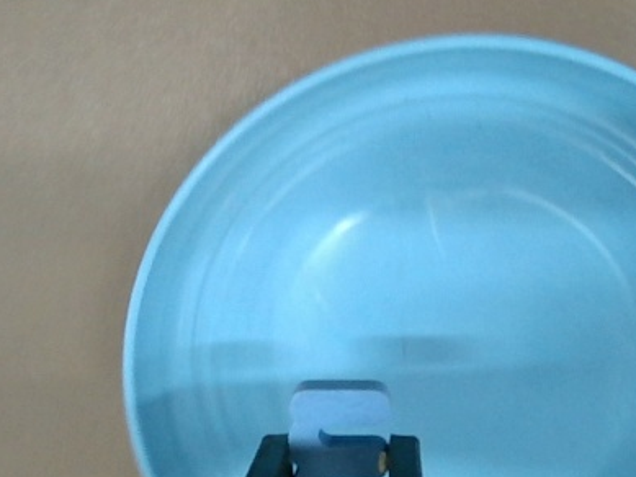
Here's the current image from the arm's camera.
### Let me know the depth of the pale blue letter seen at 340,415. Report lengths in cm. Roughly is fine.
15 cm.

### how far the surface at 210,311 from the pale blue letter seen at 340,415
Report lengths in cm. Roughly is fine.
6 cm.

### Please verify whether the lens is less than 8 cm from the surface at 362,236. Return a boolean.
False

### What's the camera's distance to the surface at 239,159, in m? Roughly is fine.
0.18 m.

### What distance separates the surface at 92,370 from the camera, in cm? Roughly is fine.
22 cm.

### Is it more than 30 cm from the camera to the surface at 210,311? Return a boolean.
False

